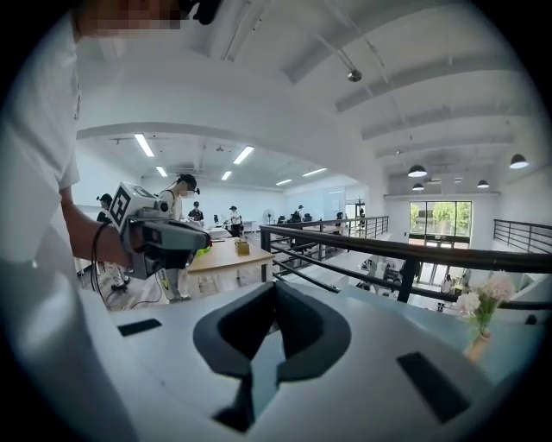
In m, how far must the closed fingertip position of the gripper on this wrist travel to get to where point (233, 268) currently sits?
1.080

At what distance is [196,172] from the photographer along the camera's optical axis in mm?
5130

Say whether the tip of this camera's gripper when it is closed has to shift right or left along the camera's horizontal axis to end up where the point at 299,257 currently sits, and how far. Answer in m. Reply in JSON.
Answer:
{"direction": "right", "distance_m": 0.236}

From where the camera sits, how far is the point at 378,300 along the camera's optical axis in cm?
46.3

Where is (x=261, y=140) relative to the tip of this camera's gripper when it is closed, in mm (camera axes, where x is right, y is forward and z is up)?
(-176, 1555, 1140)

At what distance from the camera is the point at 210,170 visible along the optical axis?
5.432 m

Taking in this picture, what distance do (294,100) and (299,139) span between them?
2.795 ft

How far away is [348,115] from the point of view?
256.8 centimetres

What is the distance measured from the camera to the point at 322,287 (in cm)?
94.1

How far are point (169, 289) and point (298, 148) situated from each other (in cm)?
274.8

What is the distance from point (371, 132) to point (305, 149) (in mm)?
2988

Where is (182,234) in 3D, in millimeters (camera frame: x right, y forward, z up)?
(-134, 164, -24)

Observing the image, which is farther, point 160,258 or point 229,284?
point 229,284

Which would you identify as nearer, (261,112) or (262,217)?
(261,112)

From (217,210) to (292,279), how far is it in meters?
4.894

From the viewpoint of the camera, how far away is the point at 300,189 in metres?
6.096

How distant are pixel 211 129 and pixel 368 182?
482.0 centimetres

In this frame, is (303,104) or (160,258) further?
(303,104)

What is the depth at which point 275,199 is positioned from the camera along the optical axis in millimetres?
6689

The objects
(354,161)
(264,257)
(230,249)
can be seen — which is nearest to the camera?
(264,257)

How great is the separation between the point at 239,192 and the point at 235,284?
4771 mm

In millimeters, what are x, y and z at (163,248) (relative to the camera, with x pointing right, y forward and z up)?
(-166, 156, -45)

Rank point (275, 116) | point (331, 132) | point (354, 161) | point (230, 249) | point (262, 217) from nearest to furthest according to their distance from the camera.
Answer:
point (230, 249), point (275, 116), point (331, 132), point (354, 161), point (262, 217)

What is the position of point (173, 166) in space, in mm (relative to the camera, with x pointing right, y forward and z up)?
(-4331, 4530, 2211)

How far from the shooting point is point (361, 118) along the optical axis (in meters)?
2.608

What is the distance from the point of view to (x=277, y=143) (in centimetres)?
179.5

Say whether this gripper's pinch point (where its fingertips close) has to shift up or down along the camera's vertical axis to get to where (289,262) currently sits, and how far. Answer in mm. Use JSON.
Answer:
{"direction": "down", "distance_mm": 779}
